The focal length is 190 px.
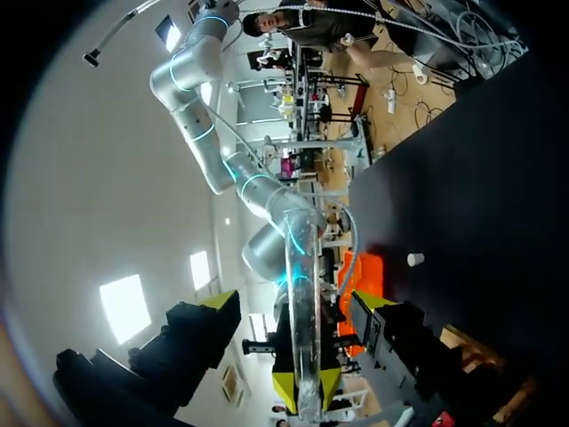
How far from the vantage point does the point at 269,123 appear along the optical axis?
17.616 feet

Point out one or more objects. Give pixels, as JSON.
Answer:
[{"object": "tube", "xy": [303, 294]}]

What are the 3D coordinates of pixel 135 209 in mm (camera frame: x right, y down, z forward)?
(-1761, -148, 1553)

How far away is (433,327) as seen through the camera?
0.698ft

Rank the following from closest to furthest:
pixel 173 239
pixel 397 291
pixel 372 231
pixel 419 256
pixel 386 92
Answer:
pixel 419 256, pixel 397 291, pixel 372 231, pixel 386 92, pixel 173 239

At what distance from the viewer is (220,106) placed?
3762 mm

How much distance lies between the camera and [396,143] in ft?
4.608

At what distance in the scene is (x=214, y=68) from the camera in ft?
1.019

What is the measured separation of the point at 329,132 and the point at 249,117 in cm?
295.2

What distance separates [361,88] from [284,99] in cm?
272.0

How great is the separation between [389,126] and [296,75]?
6.813 ft

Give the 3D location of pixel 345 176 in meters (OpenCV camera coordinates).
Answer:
(0.890, -0.796, 3.116)

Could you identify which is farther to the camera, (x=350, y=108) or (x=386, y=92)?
(x=350, y=108)

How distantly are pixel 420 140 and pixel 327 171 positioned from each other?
4.360 m

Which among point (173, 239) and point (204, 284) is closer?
point (173, 239)

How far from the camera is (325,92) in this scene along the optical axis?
3.577 m

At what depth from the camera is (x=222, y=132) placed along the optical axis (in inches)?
164.18

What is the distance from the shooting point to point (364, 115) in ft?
6.404
